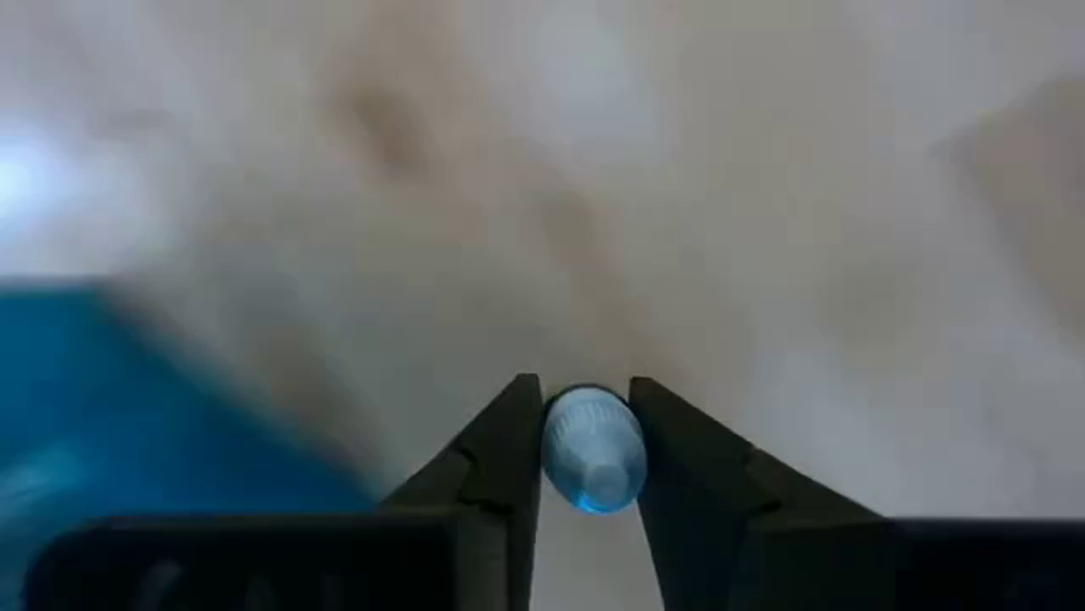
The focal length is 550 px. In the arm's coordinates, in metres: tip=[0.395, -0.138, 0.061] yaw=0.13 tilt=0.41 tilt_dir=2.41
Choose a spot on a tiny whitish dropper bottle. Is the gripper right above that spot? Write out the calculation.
Tiny whitish dropper bottle: pixel (594, 448)
Going straight down, the gripper lands at: (597, 406)
Offset right in the picture ~ 0.004 m
Offset up in the picture ~ -0.001 m
Picture right, in the arm's axes = (cos(yaw), sin(yaw)) = (cos(0.13), sin(0.13)) = (0.992, 0.130)
Picture up, in the arm's axes = (-sin(yaw), cos(yaw)) = (-0.130, 0.992)
Move = offset right * picture right + offset up * picture up = 0.004 * (0.992, 0.130) + (-0.001) * (-0.130, 0.992) = (0.004, 0.000) m
Goal = tip + move = (0.395, -0.138) + (0.004, 0.000) = (0.399, -0.138) m
Length of the move = sqrt(0.004**2 + 0.000**2) = 0.004 m
Lined up (within 0.02 m)? 0.004 < 0.02, so yes
